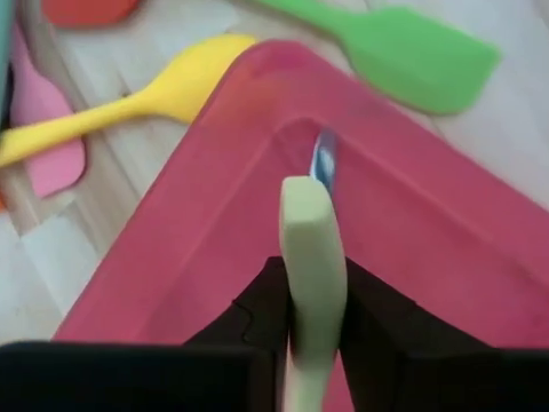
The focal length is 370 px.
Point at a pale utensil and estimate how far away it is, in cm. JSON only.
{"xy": [310, 247], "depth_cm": 7.4}
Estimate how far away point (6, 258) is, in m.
0.216
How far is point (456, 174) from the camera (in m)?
0.169
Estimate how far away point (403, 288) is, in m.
0.175
